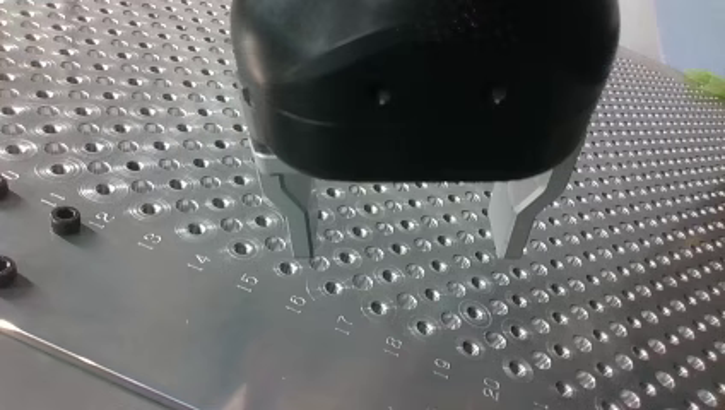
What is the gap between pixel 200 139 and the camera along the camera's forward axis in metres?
0.255

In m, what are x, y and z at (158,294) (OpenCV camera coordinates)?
(-0.073, 0.025, 0.180)

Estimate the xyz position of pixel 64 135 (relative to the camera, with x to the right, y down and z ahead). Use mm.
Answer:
(-132, -37, 226)

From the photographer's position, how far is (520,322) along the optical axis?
229 mm

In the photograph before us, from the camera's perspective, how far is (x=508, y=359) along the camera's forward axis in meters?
0.209

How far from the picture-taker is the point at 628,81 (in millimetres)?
588

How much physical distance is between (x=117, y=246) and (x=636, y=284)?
0.254 metres

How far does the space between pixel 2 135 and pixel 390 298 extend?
0.173m

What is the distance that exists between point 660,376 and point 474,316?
0.089 m

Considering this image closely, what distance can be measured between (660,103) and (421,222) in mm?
436

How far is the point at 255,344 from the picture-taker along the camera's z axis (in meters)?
0.178

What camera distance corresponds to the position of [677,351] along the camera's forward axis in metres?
0.248

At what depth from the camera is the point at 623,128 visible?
0.462m

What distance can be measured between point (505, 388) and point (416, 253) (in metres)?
0.071

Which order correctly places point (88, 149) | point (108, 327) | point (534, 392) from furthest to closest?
point (88, 149)
point (534, 392)
point (108, 327)

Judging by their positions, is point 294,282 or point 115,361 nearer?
point 115,361

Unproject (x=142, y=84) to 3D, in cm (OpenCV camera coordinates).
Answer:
(-11.8, -7.2, 27.4)

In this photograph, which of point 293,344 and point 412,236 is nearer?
point 293,344

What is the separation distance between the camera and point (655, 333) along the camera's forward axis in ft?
0.830

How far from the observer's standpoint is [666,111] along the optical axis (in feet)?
1.789

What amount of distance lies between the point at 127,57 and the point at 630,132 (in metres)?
0.402

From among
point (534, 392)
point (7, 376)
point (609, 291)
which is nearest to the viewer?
point (7, 376)
